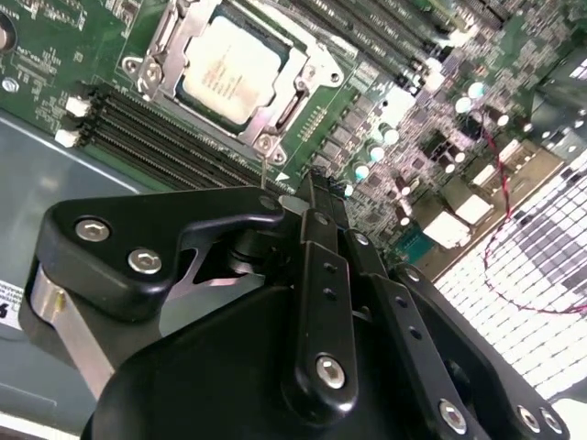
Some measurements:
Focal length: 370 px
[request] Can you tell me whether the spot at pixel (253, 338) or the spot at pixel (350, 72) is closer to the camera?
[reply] The spot at pixel (253, 338).
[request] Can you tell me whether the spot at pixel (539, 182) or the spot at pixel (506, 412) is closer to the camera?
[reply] The spot at pixel (506, 412).
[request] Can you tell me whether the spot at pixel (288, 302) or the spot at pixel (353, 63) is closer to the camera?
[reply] The spot at pixel (288, 302).
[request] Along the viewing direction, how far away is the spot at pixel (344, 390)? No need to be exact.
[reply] 61mm.
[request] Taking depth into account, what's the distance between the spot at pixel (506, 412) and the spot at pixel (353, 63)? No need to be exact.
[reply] 169mm.
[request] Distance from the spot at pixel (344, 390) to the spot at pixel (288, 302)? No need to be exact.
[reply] 27mm.
